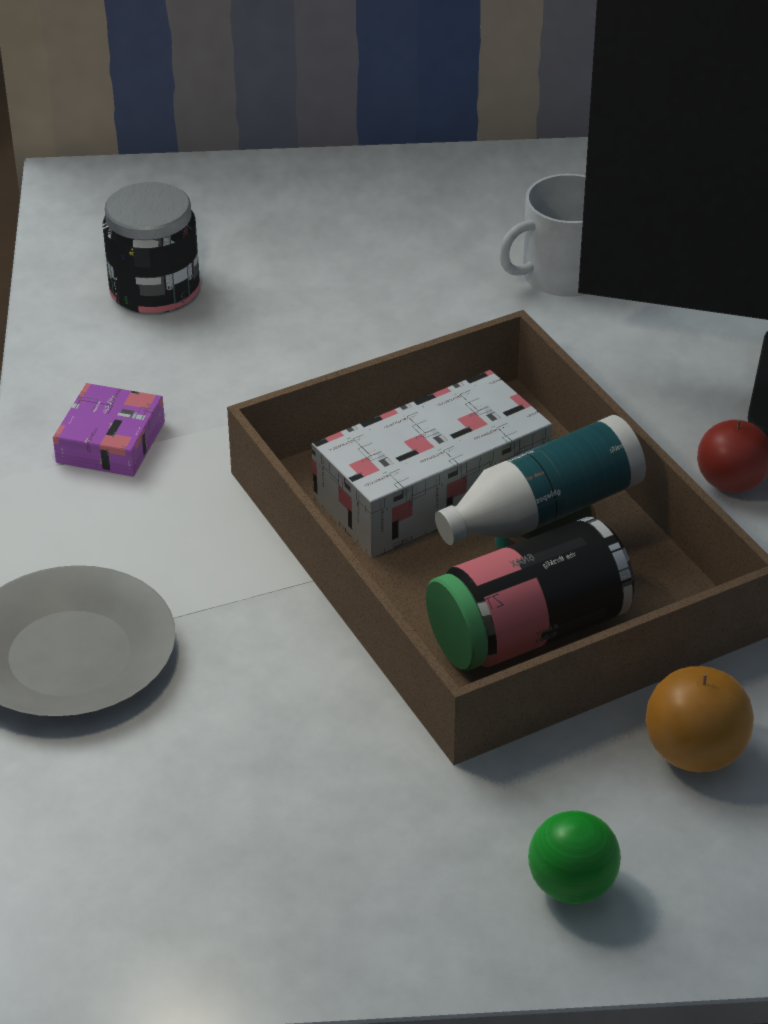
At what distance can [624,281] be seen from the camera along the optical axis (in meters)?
2.05

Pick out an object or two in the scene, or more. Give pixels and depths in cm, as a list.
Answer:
- jar (530,594): 175.4 cm
- ball (574,857): 157.6 cm

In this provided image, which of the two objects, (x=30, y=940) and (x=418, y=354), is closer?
(x=30, y=940)

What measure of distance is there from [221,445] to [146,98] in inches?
20.10

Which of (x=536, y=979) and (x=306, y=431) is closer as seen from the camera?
(x=536, y=979)

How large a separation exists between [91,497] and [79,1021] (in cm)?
55.8

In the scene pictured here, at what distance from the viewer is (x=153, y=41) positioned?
230.4 centimetres

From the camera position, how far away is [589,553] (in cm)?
177.9

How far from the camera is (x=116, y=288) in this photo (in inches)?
85.12

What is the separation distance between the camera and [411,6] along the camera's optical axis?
2297mm

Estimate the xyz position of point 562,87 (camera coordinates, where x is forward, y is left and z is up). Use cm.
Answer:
(237.1, -19.0, 45.1)

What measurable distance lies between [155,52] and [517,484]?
2.465 ft

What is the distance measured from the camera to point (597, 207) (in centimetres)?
200.4

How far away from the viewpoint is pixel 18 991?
1563 mm

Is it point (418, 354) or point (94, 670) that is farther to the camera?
point (418, 354)

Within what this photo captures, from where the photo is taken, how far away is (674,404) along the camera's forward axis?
2.06 meters

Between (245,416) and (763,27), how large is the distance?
548 mm

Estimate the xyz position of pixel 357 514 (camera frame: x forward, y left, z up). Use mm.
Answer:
(1887, 22, -2)
